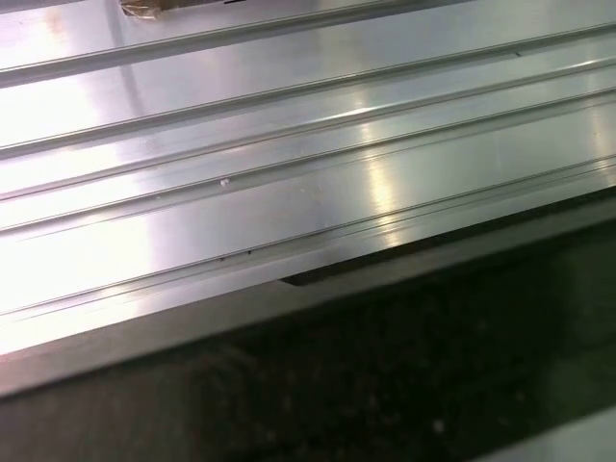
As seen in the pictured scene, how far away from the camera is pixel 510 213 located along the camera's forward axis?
229mm

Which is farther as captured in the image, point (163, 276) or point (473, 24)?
point (473, 24)

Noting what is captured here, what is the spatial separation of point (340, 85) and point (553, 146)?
0.139m

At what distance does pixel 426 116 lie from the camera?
8.79 inches

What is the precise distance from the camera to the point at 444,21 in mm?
224

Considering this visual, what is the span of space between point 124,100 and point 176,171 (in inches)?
1.80

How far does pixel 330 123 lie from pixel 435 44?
0.260ft

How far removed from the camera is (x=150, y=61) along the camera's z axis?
0.663 feet

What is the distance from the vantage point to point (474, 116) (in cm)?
22.6

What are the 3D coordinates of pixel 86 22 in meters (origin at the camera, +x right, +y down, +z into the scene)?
(-0.116, -0.112, 0.198)

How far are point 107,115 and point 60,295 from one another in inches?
3.80

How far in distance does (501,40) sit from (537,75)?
3.1 cm

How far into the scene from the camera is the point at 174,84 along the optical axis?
0.667 feet

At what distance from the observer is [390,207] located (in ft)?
0.725

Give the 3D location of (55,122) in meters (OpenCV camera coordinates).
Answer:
(-0.130, -0.059, 0.195)

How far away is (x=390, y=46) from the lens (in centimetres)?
21.9

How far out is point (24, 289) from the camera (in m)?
0.195

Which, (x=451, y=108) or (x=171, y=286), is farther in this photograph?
(x=451, y=108)

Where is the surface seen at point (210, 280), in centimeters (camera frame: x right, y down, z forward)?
(-5.3, 2.4, 20.7)

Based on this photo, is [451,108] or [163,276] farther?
[451,108]

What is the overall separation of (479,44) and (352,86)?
0.083 metres
